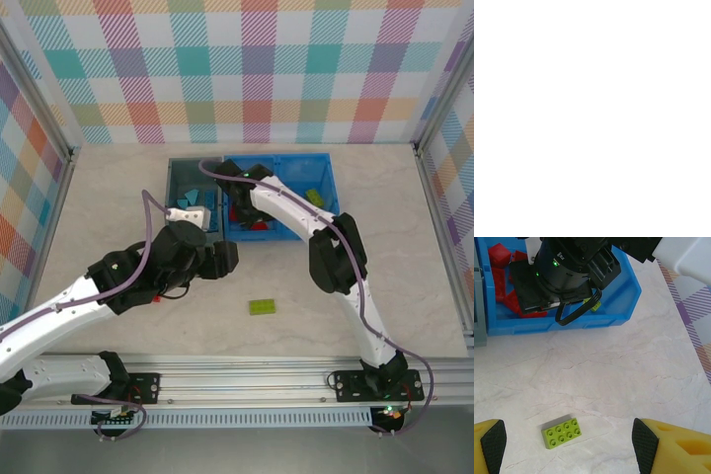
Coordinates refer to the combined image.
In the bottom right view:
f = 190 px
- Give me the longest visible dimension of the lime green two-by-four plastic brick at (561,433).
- 64 mm
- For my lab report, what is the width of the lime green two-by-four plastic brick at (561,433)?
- 31 mm
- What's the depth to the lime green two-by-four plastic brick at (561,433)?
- 329 mm
